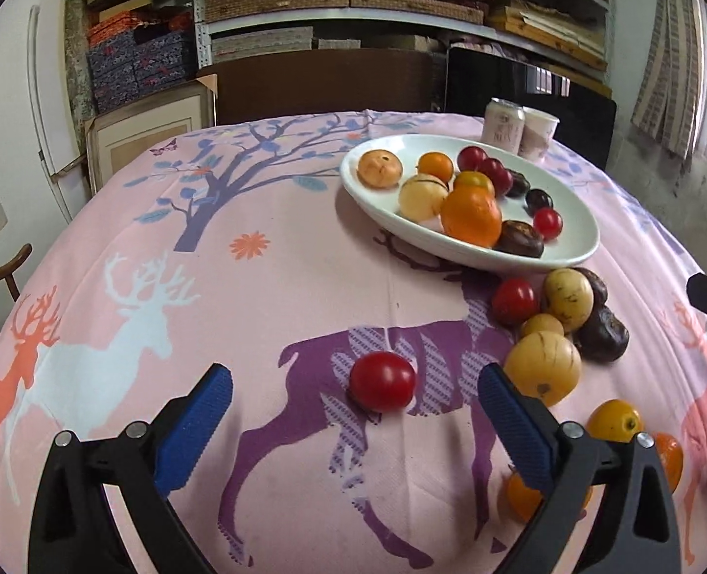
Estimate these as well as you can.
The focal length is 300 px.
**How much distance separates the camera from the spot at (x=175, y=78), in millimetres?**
856

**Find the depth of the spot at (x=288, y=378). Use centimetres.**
15.1

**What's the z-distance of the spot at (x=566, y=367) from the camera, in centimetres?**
11.0

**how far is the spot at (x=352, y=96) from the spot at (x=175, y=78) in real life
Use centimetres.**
75.5

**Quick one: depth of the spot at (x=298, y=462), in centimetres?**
12.0

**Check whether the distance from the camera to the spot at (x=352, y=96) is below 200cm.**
Yes

